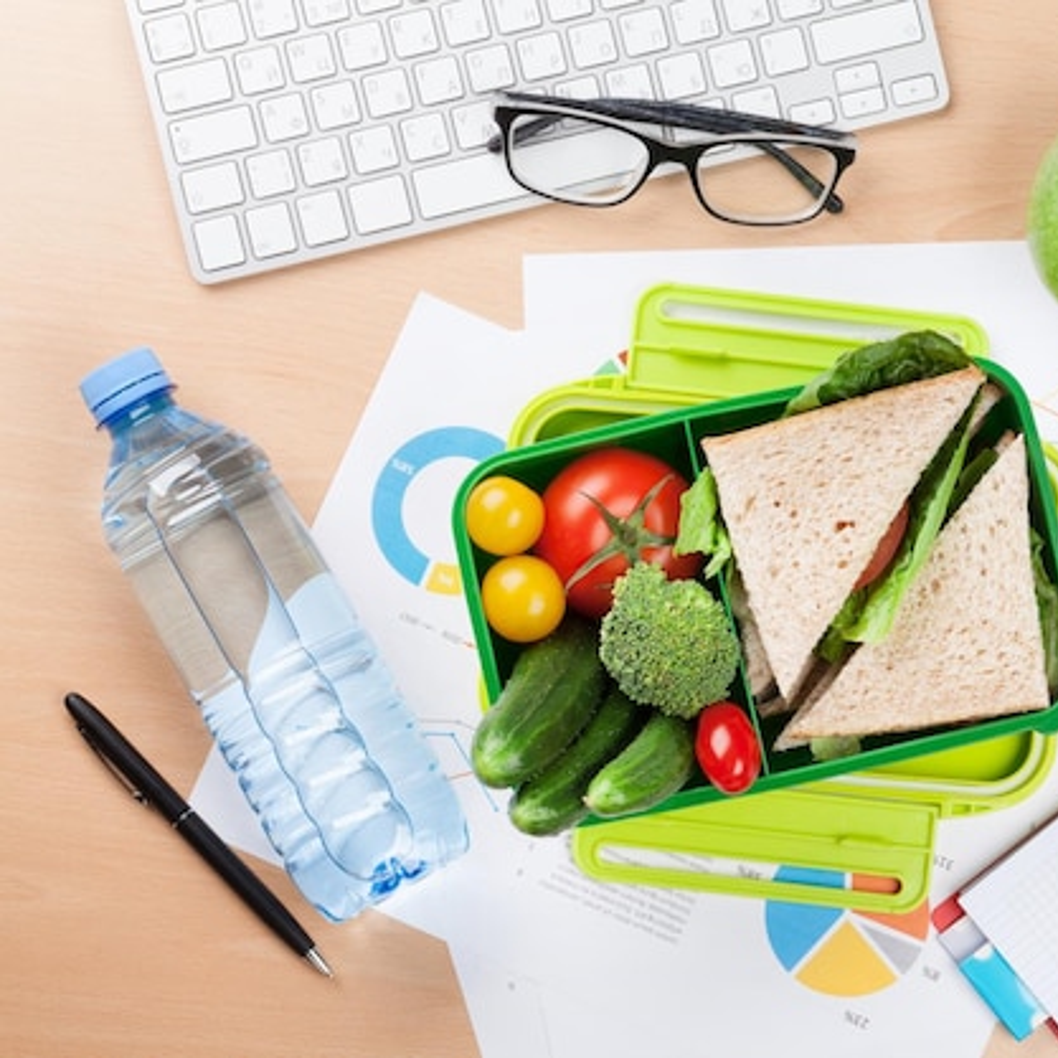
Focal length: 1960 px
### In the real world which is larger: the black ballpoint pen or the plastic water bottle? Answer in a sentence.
bigger is the plastic water bottle

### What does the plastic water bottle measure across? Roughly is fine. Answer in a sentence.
I'd put it at 7 cm.

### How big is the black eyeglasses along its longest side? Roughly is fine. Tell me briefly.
close to 12 cm

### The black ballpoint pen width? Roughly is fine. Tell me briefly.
Just about 1 cm.

